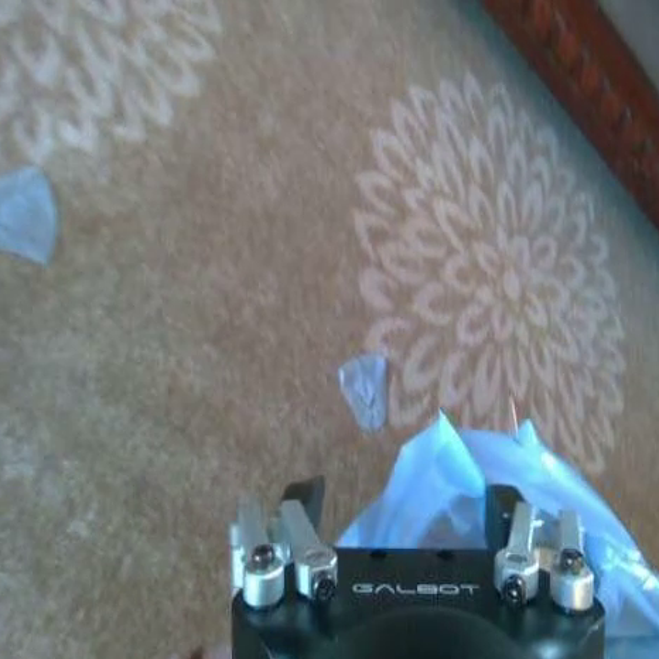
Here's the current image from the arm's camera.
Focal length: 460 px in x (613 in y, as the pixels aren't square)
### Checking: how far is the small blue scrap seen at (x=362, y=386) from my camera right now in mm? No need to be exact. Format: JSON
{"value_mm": 456}

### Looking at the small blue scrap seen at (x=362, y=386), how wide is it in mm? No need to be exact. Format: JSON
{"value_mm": 48}

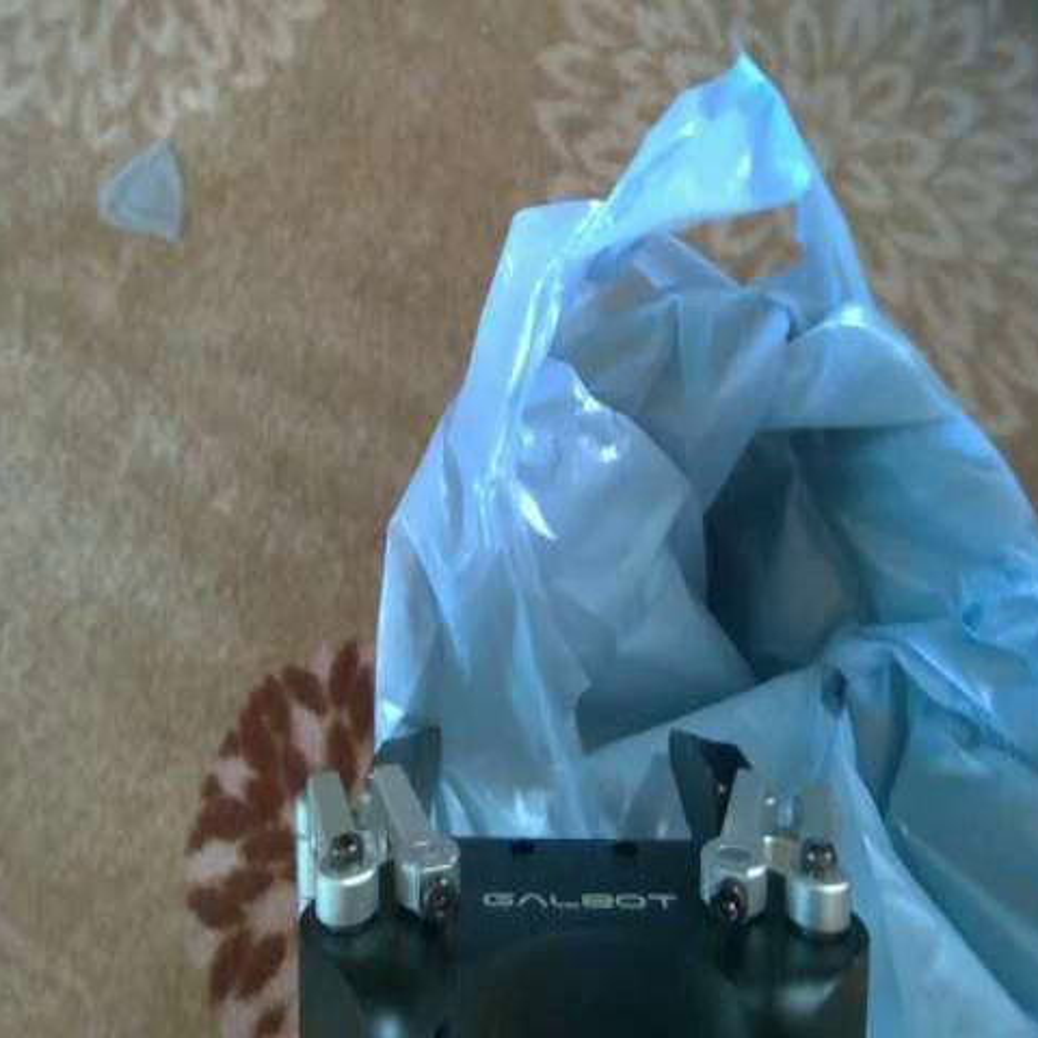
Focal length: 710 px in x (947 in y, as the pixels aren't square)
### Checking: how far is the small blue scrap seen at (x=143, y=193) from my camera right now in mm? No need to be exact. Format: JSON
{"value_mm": 493}

